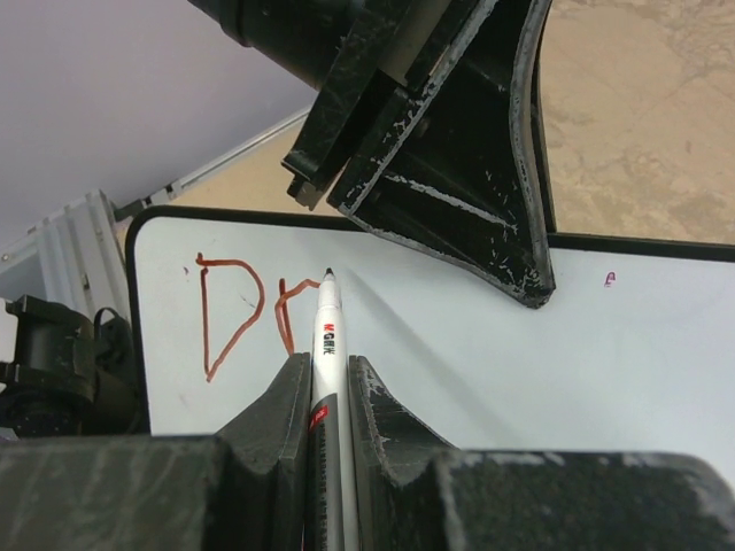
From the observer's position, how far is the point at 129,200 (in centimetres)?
61.5

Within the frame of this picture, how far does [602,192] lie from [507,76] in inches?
14.17

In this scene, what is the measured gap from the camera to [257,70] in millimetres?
582

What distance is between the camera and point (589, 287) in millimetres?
185

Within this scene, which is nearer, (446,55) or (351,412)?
(351,412)

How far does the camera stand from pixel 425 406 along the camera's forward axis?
0.211 meters

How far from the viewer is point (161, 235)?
0.242 m

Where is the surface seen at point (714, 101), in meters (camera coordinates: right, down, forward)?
(0.318, -0.160, 0.474)

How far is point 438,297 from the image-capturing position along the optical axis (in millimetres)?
204

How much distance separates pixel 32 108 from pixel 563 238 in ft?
1.746

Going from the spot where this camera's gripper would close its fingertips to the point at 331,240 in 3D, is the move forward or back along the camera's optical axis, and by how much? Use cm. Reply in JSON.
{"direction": "forward", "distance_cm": 6.8}

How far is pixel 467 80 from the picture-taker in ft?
0.456

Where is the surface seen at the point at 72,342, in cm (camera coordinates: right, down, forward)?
(-20.6, 4.7, 33.4)

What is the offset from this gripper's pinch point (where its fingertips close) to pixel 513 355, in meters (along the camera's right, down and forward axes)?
(0.067, 0.003, 0.050)

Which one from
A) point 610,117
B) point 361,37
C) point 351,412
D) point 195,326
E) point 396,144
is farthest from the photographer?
point 610,117

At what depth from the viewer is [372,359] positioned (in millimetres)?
216

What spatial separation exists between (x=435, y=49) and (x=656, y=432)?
0.508ft

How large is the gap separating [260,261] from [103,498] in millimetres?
200

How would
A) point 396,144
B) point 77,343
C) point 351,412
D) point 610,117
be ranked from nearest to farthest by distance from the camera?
point 351,412
point 396,144
point 77,343
point 610,117

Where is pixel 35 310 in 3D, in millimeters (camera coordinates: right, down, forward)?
(-223, 23, 318)

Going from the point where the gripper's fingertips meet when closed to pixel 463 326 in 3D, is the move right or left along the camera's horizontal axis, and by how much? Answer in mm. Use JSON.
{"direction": "right", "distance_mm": 49}

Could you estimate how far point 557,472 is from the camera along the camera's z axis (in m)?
0.035

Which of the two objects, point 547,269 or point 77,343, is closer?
point 547,269

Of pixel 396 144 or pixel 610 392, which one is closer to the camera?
pixel 396 144

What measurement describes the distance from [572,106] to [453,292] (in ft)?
1.277

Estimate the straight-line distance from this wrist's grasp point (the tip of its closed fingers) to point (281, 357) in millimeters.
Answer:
90

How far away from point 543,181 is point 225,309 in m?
0.152
